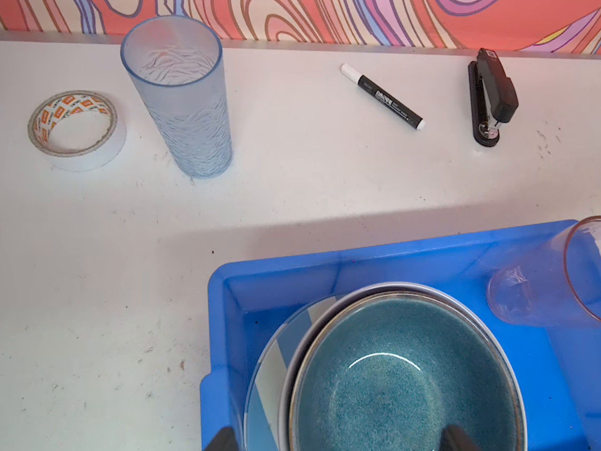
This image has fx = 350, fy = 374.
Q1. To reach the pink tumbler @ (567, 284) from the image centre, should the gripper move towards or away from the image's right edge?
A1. towards

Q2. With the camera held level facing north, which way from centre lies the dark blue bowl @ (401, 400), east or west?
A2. east

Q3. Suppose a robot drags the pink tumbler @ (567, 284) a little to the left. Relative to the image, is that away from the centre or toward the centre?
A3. toward the centre

